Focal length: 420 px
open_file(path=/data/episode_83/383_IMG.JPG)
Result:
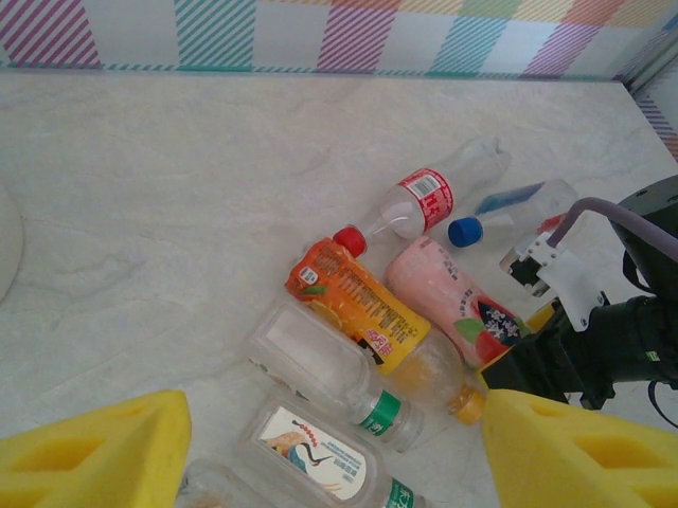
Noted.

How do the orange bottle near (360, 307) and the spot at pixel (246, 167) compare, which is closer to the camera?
the orange bottle near (360, 307)
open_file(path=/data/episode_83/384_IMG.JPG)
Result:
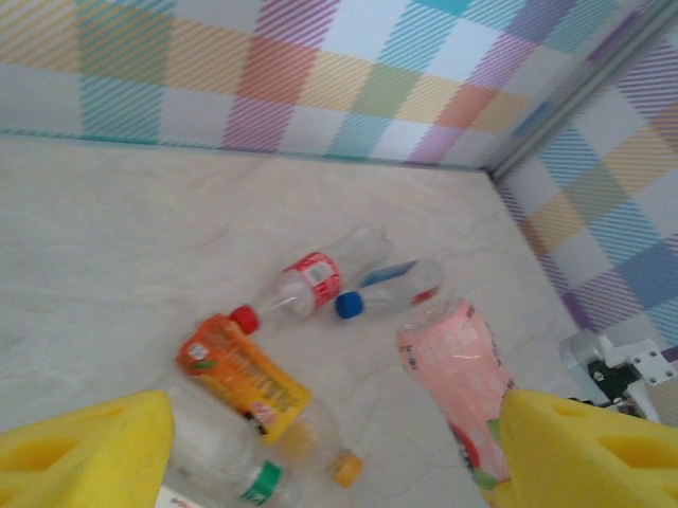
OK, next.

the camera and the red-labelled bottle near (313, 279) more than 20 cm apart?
yes
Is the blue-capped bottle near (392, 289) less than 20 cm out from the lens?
no
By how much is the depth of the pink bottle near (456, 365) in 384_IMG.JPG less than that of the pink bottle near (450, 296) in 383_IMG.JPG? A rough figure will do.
8 cm
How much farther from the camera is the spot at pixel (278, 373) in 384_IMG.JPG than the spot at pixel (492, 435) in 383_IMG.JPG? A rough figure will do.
30 cm
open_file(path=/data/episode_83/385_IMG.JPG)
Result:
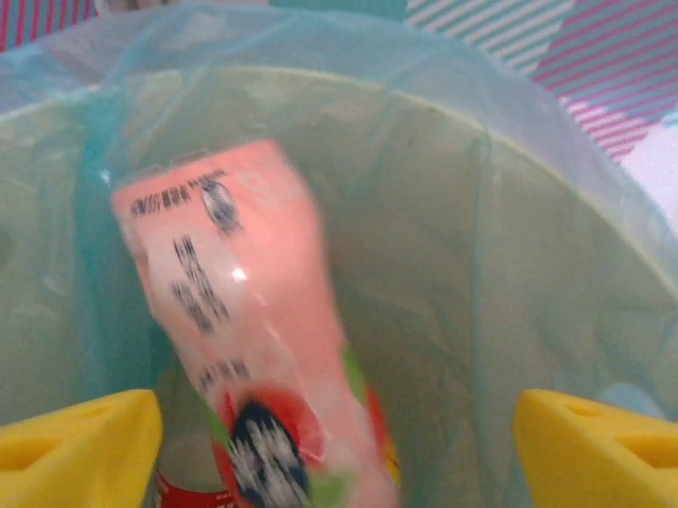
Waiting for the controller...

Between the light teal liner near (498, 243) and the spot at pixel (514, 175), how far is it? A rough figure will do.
3 cm
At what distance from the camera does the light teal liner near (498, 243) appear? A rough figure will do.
18 cm
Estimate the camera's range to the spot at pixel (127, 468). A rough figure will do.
8 cm
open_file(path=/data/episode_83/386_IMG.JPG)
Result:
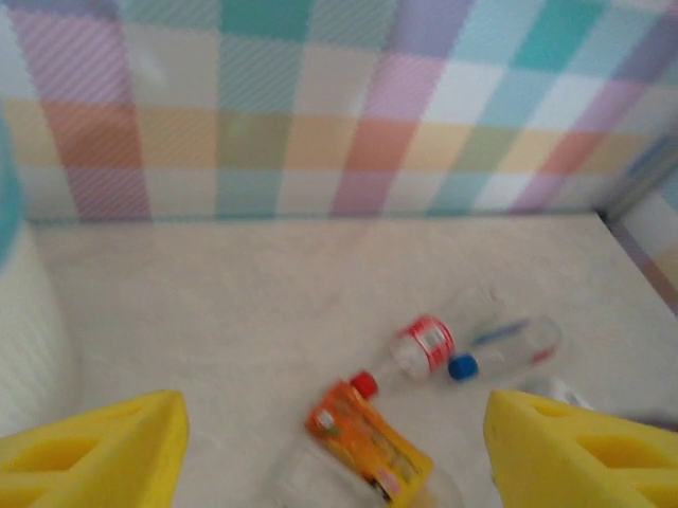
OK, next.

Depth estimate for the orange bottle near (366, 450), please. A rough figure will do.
39 cm
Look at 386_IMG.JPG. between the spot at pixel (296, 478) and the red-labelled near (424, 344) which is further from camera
the red-labelled near (424, 344)
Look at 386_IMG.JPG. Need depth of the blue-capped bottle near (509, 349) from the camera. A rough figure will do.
52 cm
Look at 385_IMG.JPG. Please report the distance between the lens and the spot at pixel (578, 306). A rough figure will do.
16 cm
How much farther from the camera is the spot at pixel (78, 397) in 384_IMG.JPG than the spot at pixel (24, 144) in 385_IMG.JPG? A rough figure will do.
22 cm
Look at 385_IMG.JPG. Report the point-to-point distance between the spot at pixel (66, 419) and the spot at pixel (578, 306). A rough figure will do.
16 cm
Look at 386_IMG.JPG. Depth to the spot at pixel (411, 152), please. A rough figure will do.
60 cm
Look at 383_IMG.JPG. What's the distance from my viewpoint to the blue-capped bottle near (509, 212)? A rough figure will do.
45 cm
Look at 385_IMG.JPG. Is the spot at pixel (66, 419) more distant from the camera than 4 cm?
yes
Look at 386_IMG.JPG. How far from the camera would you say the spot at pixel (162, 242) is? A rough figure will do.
54 cm
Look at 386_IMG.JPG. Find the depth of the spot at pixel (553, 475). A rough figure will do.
7 cm
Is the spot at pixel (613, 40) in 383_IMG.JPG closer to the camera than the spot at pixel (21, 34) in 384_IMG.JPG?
no
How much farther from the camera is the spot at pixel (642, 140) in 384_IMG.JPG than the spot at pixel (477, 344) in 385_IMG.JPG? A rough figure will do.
48 cm
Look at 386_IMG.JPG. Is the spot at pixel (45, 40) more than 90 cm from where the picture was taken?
no
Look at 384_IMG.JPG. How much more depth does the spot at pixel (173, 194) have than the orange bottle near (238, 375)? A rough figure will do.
14 cm
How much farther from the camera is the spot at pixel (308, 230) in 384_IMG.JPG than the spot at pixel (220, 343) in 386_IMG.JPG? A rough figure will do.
10 cm
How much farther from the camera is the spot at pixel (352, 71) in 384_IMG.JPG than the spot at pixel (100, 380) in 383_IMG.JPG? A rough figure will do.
24 cm
